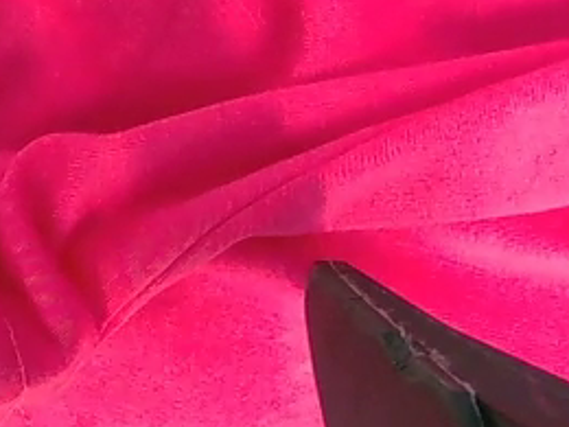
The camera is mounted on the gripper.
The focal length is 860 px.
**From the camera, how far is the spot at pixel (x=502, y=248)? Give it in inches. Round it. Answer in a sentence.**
The z-distance from the camera to the spot at pixel (x=502, y=248) is 6 inches.

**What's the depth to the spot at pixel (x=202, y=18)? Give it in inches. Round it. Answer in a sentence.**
The camera sees the spot at pixel (x=202, y=18) at a depth of 6 inches.

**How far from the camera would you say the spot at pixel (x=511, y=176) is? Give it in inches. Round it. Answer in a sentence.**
In camera coordinates, the spot at pixel (x=511, y=176) has a depth of 6 inches.

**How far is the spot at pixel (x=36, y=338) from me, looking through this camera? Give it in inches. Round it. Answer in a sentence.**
By my estimate, the spot at pixel (x=36, y=338) is 6 inches from the camera.

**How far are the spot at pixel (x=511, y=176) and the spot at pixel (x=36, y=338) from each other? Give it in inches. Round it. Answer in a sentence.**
The estimated distance from the spot at pixel (x=36, y=338) to the spot at pixel (x=511, y=176) is 3 inches.

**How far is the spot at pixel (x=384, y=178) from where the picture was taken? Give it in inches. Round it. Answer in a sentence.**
The distance from the camera to the spot at pixel (x=384, y=178) is 6 inches.

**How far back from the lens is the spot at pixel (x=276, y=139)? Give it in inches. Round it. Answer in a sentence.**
Relative to the camera, the spot at pixel (x=276, y=139) sits at a depth of 6 inches.

